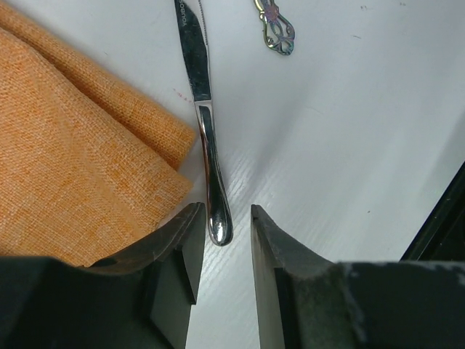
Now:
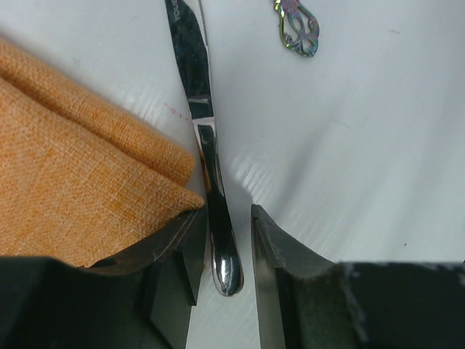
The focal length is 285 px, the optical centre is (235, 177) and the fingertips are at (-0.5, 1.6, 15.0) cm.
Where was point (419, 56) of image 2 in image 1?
[377, 56]
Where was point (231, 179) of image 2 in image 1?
[224, 151]
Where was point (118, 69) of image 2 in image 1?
[139, 61]
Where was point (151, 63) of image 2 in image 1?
[164, 57]
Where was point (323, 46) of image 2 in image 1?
[298, 47]
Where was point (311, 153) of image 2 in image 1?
[289, 132]
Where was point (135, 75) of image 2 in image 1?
[152, 67]
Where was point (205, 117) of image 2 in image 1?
[205, 100]
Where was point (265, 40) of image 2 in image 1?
[252, 41]
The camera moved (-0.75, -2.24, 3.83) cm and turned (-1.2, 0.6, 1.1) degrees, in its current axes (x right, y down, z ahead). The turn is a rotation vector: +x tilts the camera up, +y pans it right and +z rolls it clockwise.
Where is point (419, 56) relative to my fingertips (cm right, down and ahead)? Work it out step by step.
Same point in image 1: (377, 56)
Lens distortion: small
Corrected for the turn = (377, 56) rotated by (1.2, -0.6, -1.1) degrees = (372, 47)
Disparity in x = 372 - 419 = -47 px
Pixels from centre = 372 - 235 = 137 px
Depth = (focal length · move right - pixels from centre · move ahead) / disparity = (285 · (-0.75) - 137 · 3.83) / (-47) = (-213.75 - 524.71) / (-47) = -738.46 / (-47) = 15.7 cm
Right of the camera ≈ 10.3 cm
Down from the camera ≈ -6.8 cm
Offset = (right, down, depth) - fingertips = (10.3, -6.8, 15.7) - (-0.5, 1.6, 15.0) = (10.8, -8.4, 0.7) cm
Would the fingertips close on that exact spot? no
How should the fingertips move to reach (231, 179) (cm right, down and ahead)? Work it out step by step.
Same point in image 1: (224, 151)
Lens distortion: small
Corrected for the turn = (224, 151) rotated by (1.2, -0.6, -1.1) degrees = (220, 145)
Disparity in y = 145 - 179 = -34 px
Pixels from centre = 145 - 177 = -32 px
Depth = (focal length · move down - pixels from centre · move ahead) / disparity = (285 · (-2.24) - (-32) · 3.83) / (-34) = (-638.4 - (-122.56)) / (-34) = -515.84 / (-34) = 15.2 cm
Right of the camera = (x - centre x) · depth / focal length = (231 - 235) · 15.2 / 285 = -0.2 cm
Down from the camera = (y - centre y) · depth / focal length = (179 - 177) · 15.2 / 285 = 0.1 cm
Offset = (right, down, depth) - fingertips = (-0.2, 0.1, 15.2) - (-0.5, 1.6, 15.0) = (0.3, -1.5, 0.2) cm
Would the fingertips close on that exact spot? maybe
